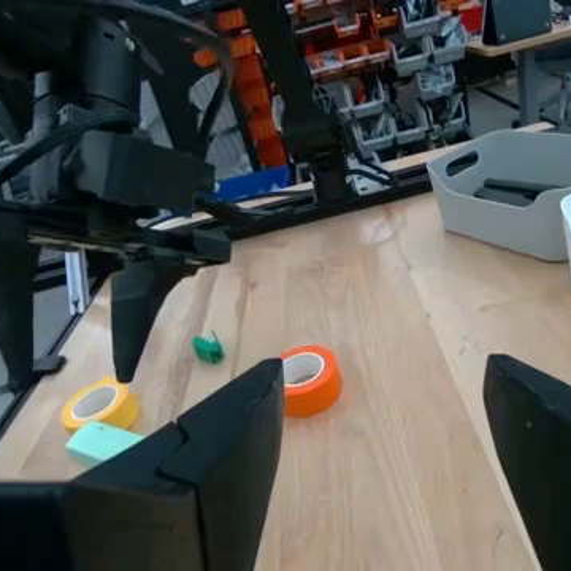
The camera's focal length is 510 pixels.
<question>What translation, sideways and vertical only, points the jaws at the orange roll at <311, 378>?</question>
<answer>2.8 centimeters to the left and 16.7 centimeters down should do it.</answer>
<question>What's the remaining forward stroke to the orange roll at <311, 378>?</question>
<answer>28.0 centimeters.</answer>
